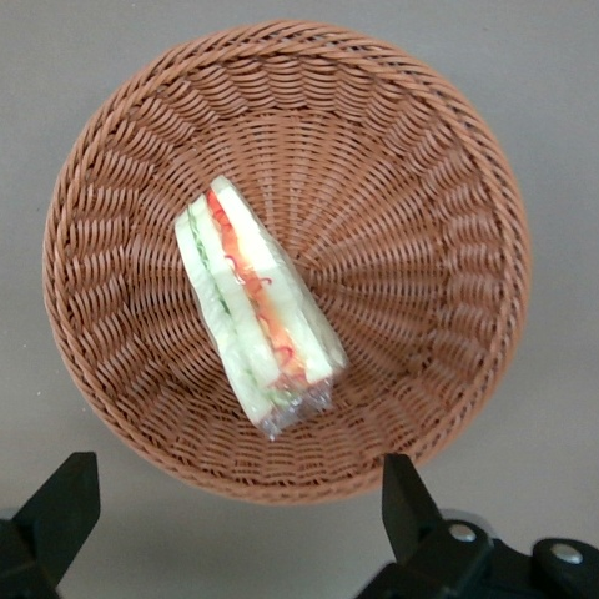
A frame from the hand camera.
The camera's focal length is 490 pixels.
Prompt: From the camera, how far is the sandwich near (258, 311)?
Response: approximately 24.8 cm

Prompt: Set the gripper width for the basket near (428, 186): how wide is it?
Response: approximately 28.9 cm

